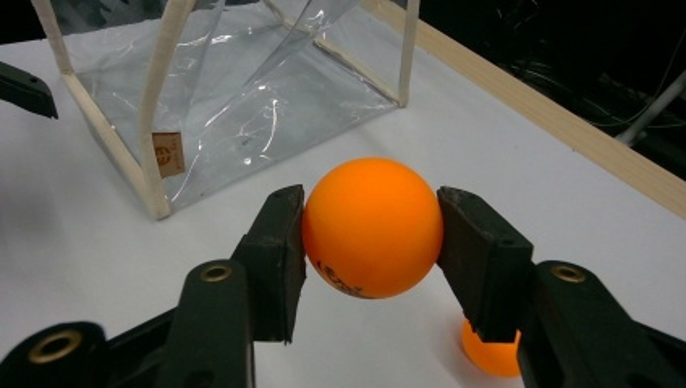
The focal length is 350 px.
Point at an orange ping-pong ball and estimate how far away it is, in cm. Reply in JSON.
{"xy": [372, 220], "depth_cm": 7.3}
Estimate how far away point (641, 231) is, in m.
0.282
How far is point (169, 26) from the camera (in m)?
0.185
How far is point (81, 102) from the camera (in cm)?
29.9
